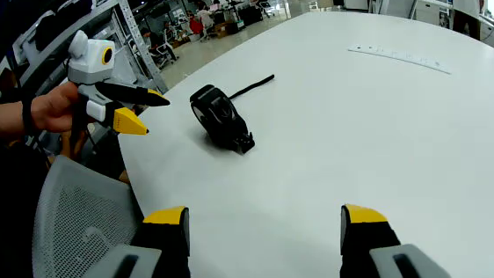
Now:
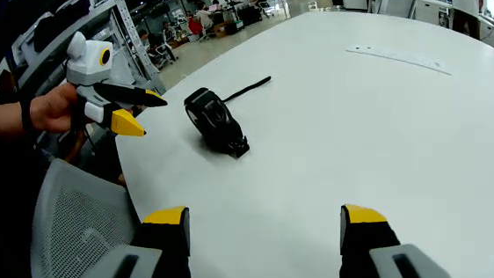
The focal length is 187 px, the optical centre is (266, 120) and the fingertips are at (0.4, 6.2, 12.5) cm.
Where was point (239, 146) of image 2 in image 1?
[244, 142]
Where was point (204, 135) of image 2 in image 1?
[209, 132]
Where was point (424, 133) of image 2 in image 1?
[425, 130]
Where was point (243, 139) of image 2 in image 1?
[249, 135]
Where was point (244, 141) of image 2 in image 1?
[250, 137]
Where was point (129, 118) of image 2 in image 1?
[132, 116]
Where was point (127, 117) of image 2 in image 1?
[129, 115]
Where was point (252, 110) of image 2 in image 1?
[256, 107]
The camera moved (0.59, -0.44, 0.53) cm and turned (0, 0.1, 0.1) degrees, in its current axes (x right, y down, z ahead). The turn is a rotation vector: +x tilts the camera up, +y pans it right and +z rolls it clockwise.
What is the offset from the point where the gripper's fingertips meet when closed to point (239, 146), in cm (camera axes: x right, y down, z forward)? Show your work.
Same point in image 1: (244, 142)
Lens distortion: small
Corrected for the turn = (244, 142) rotated by (0, -0.1, -0.1) degrees = (244, 142)
Disparity in x = 244 - 239 = 5 px, too small to triangulate
Depth ≈ 26.3 cm
Right of the camera = (x - centre x) * depth / focal length = (239 - 266) * 26.3 / 187 = -3.8 cm
Down from the camera = (y - centre y) * depth / focal length = (146 - 120) * 26.3 / 187 = 3.7 cm
From the fingertips = (right, down, depth) - fingertips = (-3.8, 3.7, 26.3) - (0.4, 6.2, 12.5) = (-4.2, -2.5, 13.8) cm
Is that point where the fingertips would close? no
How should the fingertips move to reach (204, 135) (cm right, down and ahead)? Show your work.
Same point in image 1: (209, 132)
Lens distortion: small
Corrected for the turn = (209, 132) rotated by (0, -0.1, -0.1) degrees = (209, 132)
Disparity in x = 209 - 204 = 5 px, too small to triangulate
Depth ≈ 29.0 cm
Right of the camera ≈ -10.1 cm
Down from the camera ≈ 2.4 cm
From the fingertips = (right, down, depth) - fingertips = (-10.1, 2.4, 29.0) - (0.4, 6.2, 12.5) = (-10.5, -3.8, 16.5) cm
Is that point where the fingertips would close? no
